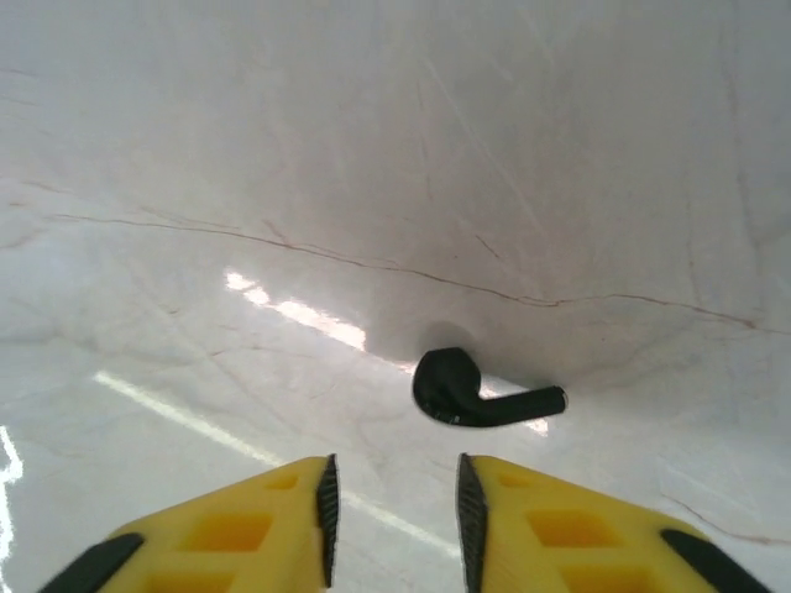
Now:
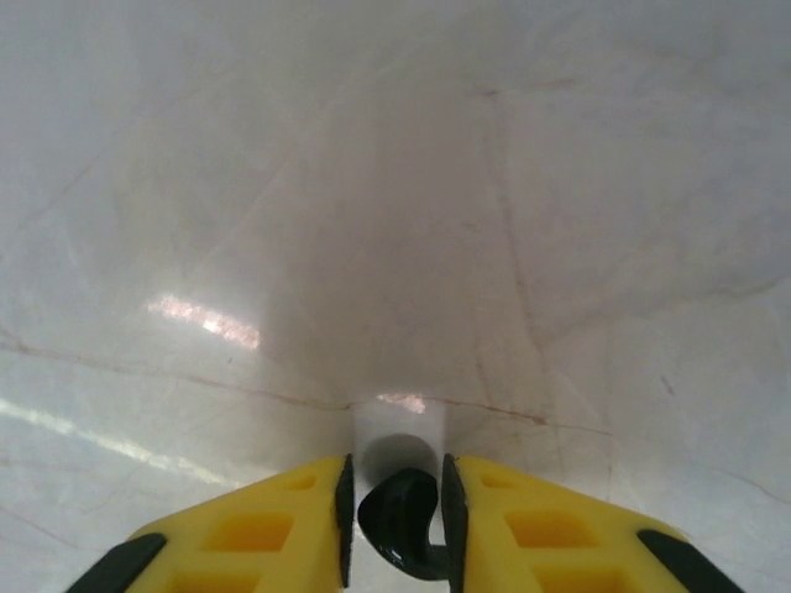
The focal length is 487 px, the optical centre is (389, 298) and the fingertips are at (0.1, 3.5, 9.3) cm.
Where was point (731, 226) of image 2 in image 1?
out of view
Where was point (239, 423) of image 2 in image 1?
[455, 317]
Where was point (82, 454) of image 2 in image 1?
[316, 343]
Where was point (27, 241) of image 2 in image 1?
[307, 152]
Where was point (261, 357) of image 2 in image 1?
[484, 255]
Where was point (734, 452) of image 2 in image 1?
out of view
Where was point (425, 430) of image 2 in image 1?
[629, 331]
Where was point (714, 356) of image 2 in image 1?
out of view
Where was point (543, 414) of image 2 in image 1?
[753, 318]
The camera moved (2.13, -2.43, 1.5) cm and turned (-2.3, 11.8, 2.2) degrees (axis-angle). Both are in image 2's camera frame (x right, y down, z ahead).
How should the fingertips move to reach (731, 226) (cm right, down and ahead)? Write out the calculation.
Same point in image 1: out of view, so can't triangulate
Depth ≈ 7.5 cm
Right of the camera = (x - centre x) × depth / focal length = (731 - 389) × 7.5 / 487 = 5.3 cm
Down from the camera = (y - centre y) × depth / focal length = (226 - 298) × 7.5 / 487 = -1.1 cm
From the fingertips = (right, down, depth) - fingertips = (5.3, -1.1, 7.5) - (0.1, 3.5, 9.3) = (5.2, -4.6, -1.8) cm
Between the fingers? no
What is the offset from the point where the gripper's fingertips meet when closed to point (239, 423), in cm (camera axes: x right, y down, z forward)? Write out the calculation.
Same point in image 1: (455, 317)
Lens distortion: small
Corrected for the turn = (455, 317) rotated by (2.3, -11.8, -2.2) degrees = (355, 297)
Disparity in y = 297 - 423 = -126 px
Pixels from centre = 297 - 298 = -1 px
Depth = (focal length × move down - pixels from centre × move ahead) / disparity = (487 × (-2.43) - (-1) × 1.5) / (-126) = (-1183.41 - (-1.5)) / (-126) = -1181.91 / (-126) = 9.4 cm
Right of the camera = (x - centre x) × depth / focal length = (239 - 389) × 9.4 / 487 = -2.9 cm
Down from the camera = (y - centre y) × depth / focal length = (423 - 298) × 9.4 / 487 = 2.4 cm
From the fingertips = (right, down, depth) - fingertips = (-2.9, 2.4, 9.4) - (0.1, 3.5, 9.3) = (-3.0, -1.1, 0.1) cm
Between the fingers? maybe
